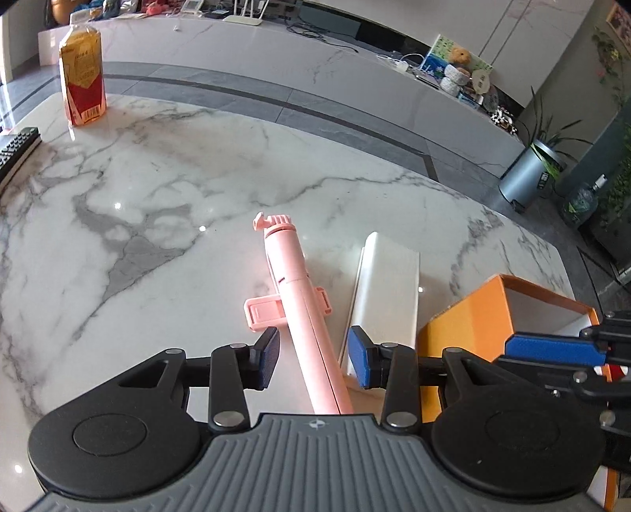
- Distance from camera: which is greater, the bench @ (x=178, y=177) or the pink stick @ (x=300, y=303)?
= bench
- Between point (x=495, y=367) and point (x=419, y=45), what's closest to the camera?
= point (x=495, y=367)
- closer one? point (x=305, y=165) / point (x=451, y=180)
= point (x=305, y=165)
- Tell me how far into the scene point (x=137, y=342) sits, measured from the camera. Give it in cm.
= 19.3
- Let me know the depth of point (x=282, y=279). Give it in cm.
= 22.6
